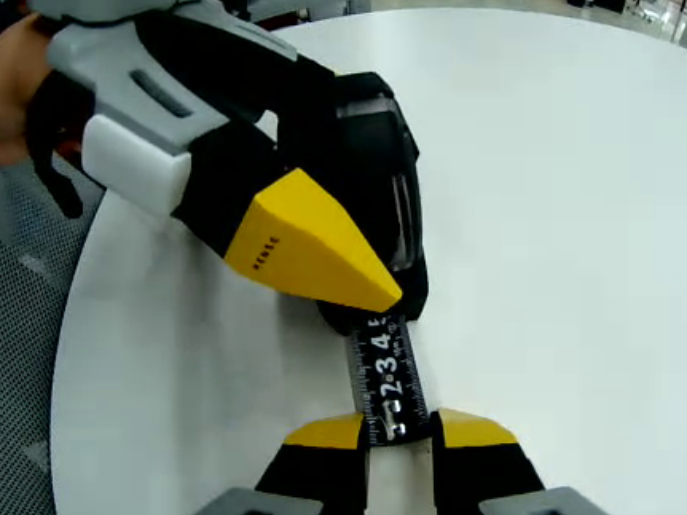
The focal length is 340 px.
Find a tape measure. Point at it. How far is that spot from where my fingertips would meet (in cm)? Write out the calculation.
Where the fingertips would meet: pixel (399, 409), depth ≈ 12.5 cm
Tape measure: pixel (381, 357), depth ≈ 12.1 cm
Ahead = object depth − fingertip depth = 12.1 − 12.5 = -0.4 cm
Right of the fingertips ≈ -0.7 cm
Down from the fingertips ≈ -2.4 cm
Total distance = √(ahead² + right² + down²) = √((-0.4)² + (-0.7)² + (-2.4)²) = 2.5 cm
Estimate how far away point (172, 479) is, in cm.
10.8
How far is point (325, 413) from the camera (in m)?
0.128
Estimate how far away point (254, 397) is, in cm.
13.2
